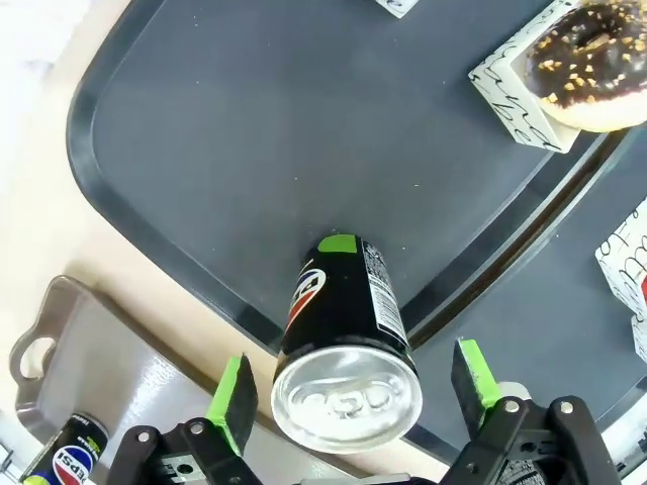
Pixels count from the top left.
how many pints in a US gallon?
There are 8 US pints in a US gallon.
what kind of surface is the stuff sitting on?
Dark and grey trays laid out on a pale, light-coloured surface.
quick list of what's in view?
cans, trays, donut, patterned boxes, gripper fingers
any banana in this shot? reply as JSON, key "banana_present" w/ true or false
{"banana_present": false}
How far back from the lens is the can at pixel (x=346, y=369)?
10.5 cm
